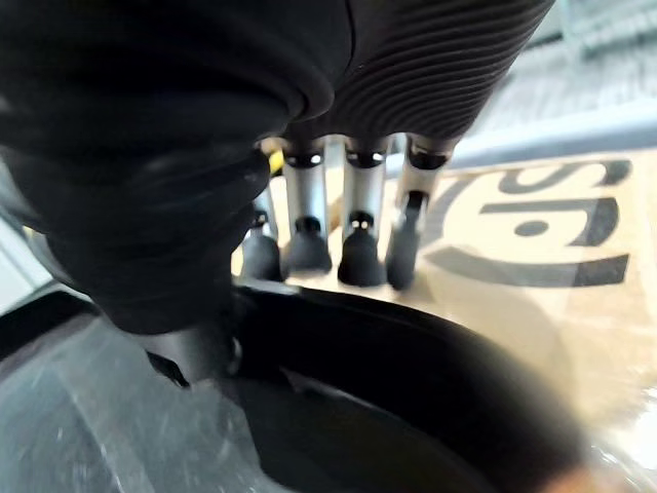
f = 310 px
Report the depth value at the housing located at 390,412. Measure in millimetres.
79 mm
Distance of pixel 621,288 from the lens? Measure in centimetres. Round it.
12 cm
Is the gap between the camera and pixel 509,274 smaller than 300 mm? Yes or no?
yes
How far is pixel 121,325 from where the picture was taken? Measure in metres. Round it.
0.06 m
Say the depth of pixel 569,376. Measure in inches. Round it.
4 in
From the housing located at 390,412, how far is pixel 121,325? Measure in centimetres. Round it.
7 cm
